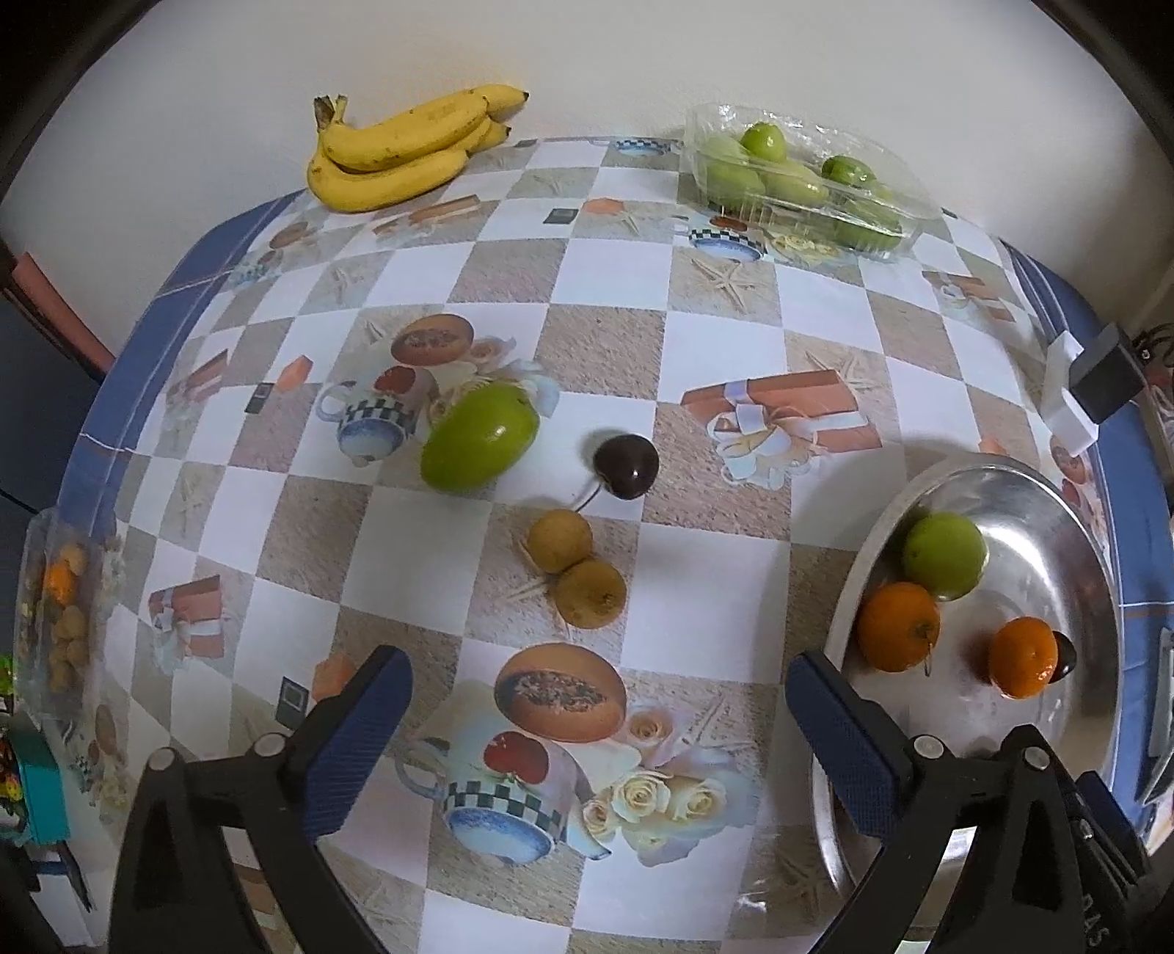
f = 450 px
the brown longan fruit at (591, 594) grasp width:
3 cm
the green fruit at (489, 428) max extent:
6 cm
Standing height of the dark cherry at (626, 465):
2 cm
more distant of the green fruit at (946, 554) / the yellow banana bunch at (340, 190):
the yellow banana bunch
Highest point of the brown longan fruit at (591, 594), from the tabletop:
2 cm
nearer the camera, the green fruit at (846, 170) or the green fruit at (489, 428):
the green fruit at (489, 428)
